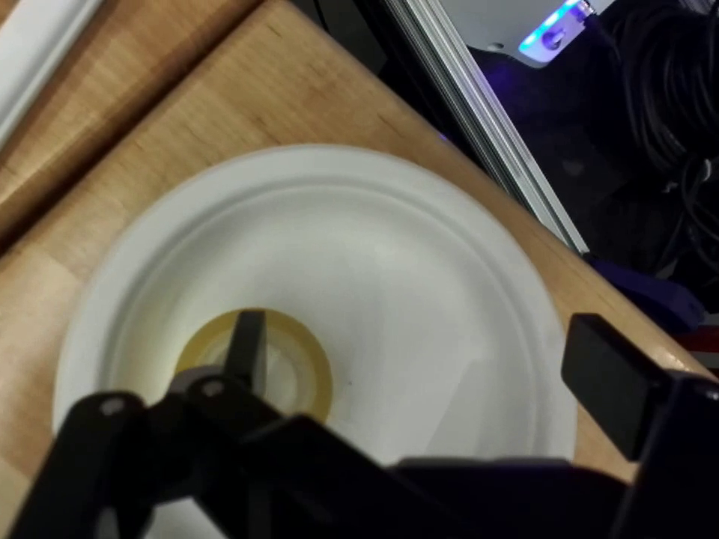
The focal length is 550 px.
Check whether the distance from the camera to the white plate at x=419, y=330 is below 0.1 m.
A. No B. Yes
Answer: A
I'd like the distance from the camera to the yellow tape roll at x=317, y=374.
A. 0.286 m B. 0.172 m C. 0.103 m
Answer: B
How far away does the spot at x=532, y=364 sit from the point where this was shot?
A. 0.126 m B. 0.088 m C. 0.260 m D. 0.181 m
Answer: D
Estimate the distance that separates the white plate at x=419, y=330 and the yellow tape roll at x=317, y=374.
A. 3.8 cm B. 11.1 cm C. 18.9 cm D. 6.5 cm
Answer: A
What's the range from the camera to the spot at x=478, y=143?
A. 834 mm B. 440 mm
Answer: B
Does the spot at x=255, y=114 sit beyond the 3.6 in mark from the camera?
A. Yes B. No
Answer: A
